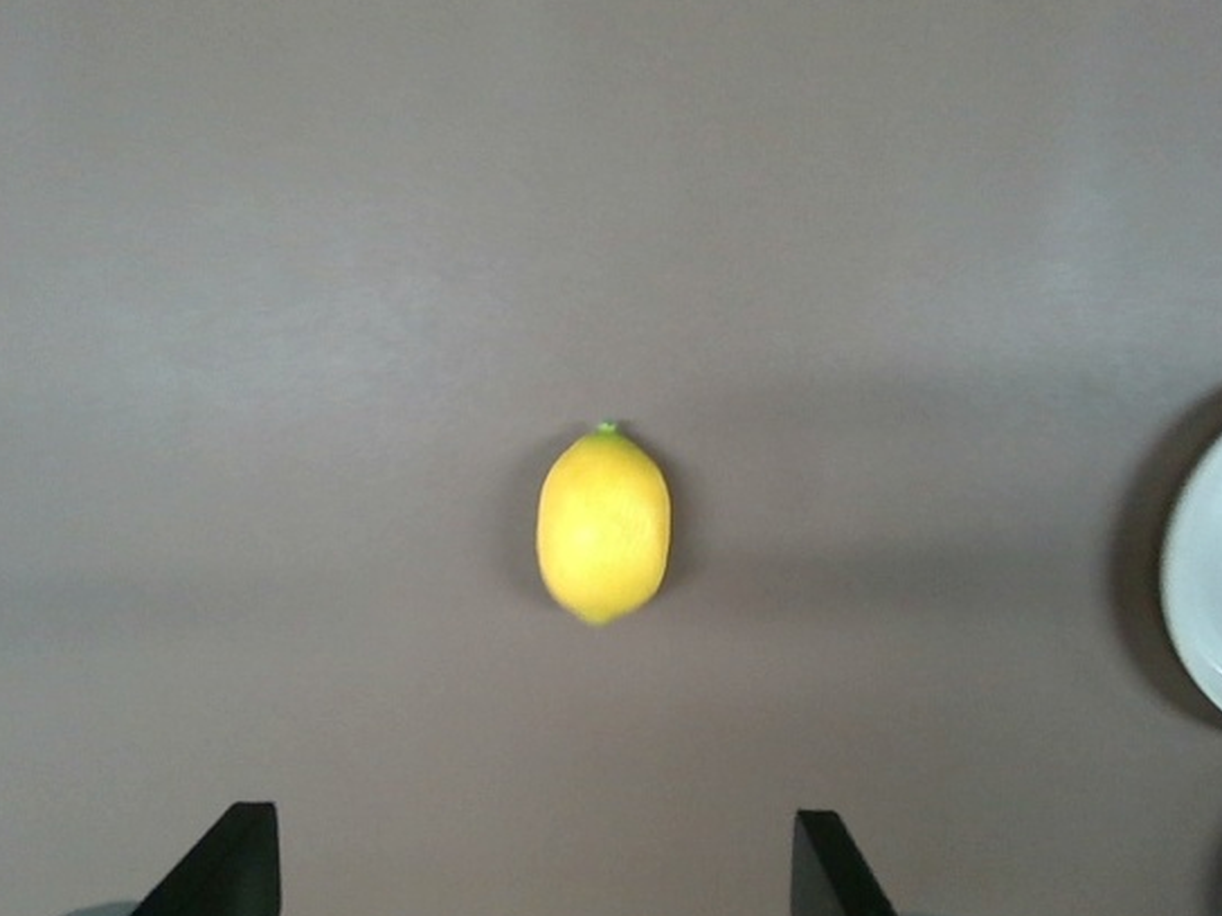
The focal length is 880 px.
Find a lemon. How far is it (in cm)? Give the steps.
Position in the image: (601, 530)
Opposite edges: (603, 424), (603, 624)
Apparent size = 624 - 424 = 200 px
Physical size ≈ 9.5 cm
Depth = focal length * physical size / apparent size = 880 * 9.5 / 200 = 41.8 cm
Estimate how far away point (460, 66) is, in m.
0.410
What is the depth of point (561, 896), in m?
0.480
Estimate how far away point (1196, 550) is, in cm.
42.6
